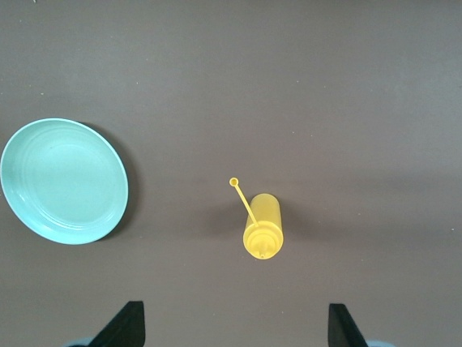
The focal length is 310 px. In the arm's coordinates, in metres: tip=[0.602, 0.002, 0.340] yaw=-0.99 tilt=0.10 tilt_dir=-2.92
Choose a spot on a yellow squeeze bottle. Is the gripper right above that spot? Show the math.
Yellow squeeze bottle: pixel (263, 231)
Going straight down, the gripper lands at: (258, 187)
Offset right in the picture ≈ 0.010 m
Offset up in the picture ≈ -0.022 m
Picture right, in the arm's axes = (cos(yaw), sin(yaw)) = (cos(-0.99), sin(-0.99)) = (0.549, -0.836)
Picture up, in the arm's axes = (-sin(yaw), cos(yaw)) = (0.836, 0.549)
Move = offset right * picture right + offset up * picture up = 0.010 * (0.549, -0.836) + (-0.022) * (0.836, 0.549) = (-0.013, -0.020) m
New position = tip + move = (0.602, 0.002) + (-0.013, -0.020) = (0.589, -0.018) m
Length of the move = sqrt((-0.013)^2 + (-0.020)^2) = 0.024 m
Lined up (within 0.02 m)? 0.024 >= 0.02, so no
